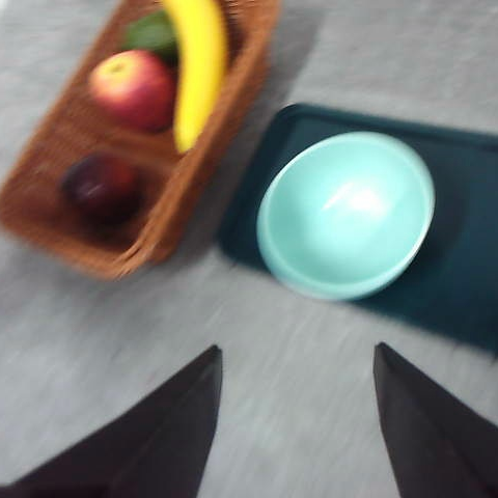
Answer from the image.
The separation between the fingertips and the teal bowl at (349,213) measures 27 cm.
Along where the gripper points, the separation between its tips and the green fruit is 40 cm.
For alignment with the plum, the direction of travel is left.
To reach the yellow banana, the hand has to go left.
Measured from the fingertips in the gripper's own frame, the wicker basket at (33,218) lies 25 cm to the left, 6 cm down and 33 cm forward.
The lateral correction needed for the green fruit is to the left.
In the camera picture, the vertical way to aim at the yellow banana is up.
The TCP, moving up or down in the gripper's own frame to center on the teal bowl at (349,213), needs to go 4 cm down.
